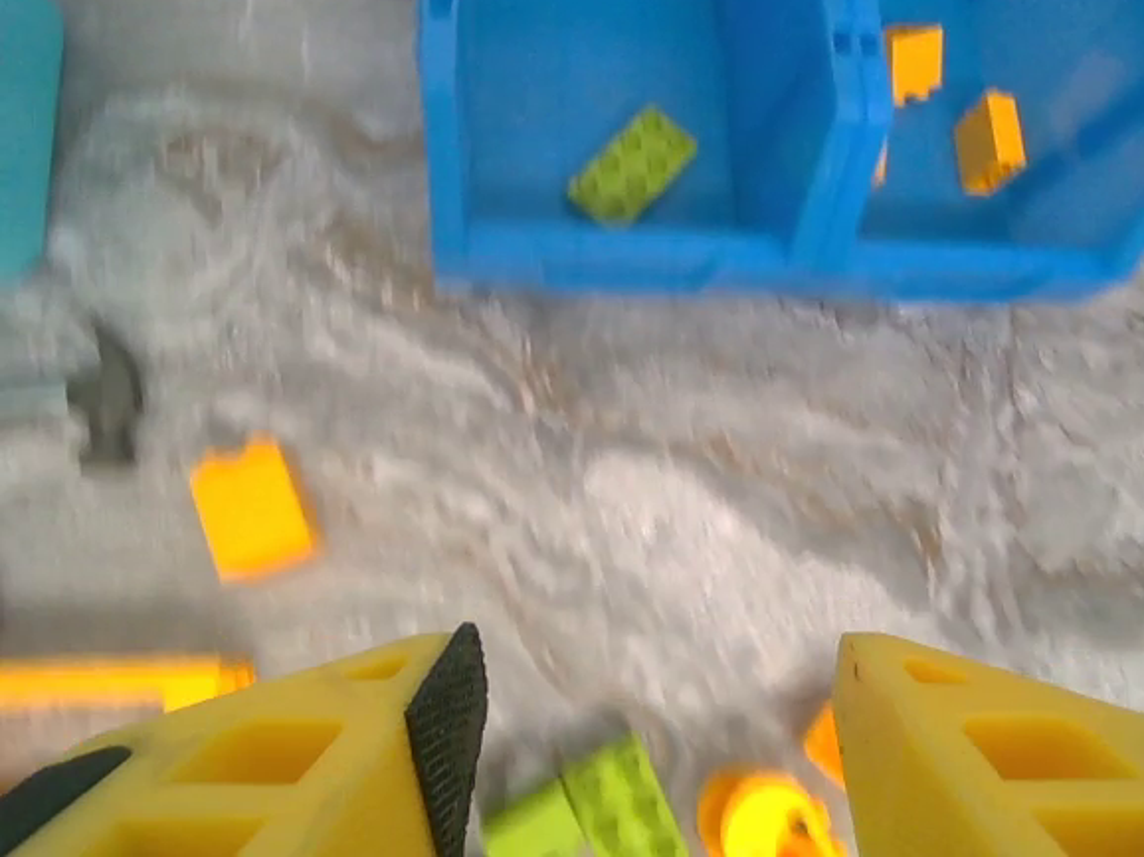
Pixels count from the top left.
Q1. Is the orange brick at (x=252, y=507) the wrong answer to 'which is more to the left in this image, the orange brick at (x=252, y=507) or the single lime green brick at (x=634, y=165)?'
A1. no

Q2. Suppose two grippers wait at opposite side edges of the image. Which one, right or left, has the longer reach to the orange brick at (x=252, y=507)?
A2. right

